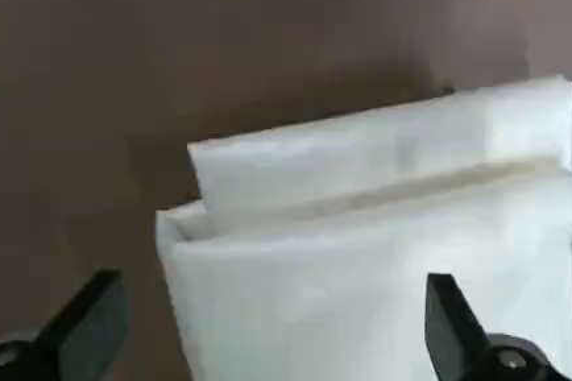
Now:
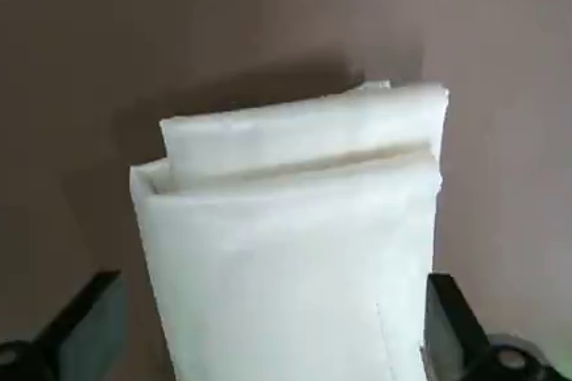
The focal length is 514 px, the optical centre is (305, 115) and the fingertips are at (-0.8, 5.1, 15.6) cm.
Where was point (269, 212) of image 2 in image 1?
[343, 261]
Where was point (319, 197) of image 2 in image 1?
[412, 236]
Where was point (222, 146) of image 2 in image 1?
[274, 174]
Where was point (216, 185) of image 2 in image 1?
[269, 225]
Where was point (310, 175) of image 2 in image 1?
[397, 208]
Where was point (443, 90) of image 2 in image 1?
[568, 83]
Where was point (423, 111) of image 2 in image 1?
[544, 112]
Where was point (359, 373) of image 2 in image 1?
out of view
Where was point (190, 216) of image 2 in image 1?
[234, 269]
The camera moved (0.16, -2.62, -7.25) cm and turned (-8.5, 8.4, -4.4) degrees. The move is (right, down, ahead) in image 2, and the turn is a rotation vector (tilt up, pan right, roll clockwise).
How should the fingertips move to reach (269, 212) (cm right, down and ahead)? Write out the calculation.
Match in image 1: (343, 261)
Lens distortion: small
Corrected for the turn = (343, 261) rotated by (8.5, -8.4, 4.4) degrees = (259, 181)
Shift in y = 181 - 212 = -31 px
Pixels from centre = 181 - 115 = 66 px
Depth = (focal length * move down - pixels from centre * move ahead) / shift = (514 * (-2.62) - 66 * (-7.25)) / (-31) = (-1346.68 - (-478.5)) / (-31) = -868.18 / (-31) = 28.0 cm
Right of the camera = (x - centre x) * depth / focal length = (269 - 305) * 28.0 / 514 = -2.0 cm
Down from the camera = (y - centre y) * depth / focal length = (212 - 115) * 28.0 / 514 = 5.3 cm
Offset = (right, down, depth) - fingertips = (-2.0, 5.3, 28.0) - (-0.8, 5.1, 15.6) = (-1.2, 0.2, 12.4) cm
Between the fingers? no
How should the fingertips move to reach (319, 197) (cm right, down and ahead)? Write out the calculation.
Match in image 1: (412, 236)
Lens distortion: small
Corrected for the turn = (412, 236) rotated by (8.5, -8.4, 4.4) degrees = (327, 161)
Shift in y = 161 - 197 = -36 px
Pixels from centre = 161 - 115 = 46 px
Depth = (focal length * move down - pixels from centre * move ahead) / shift = (514 * (-2.62) - 46 * (-7.25)) / (-36) = (-1346.68 - (-333.5)) / (-36) = -1013.18 / (-36) = 28.1 cm
Right of the camera = (x - centre x) * depth / focal length = (319 - 305) * 28.1 / 514 = 0.8 cm
Down from the camera = (y - centre y) * depth / focal length = (197 - 115) * 28.1 / 514 = 4.5 cm
Offset = (right, down, depth) - fingertips = (0.8, 4.5, 28.1) - (-0.8, 5.1, 15.6) = (1.6, -0.6, 12.5) cm
Between the fingers? no
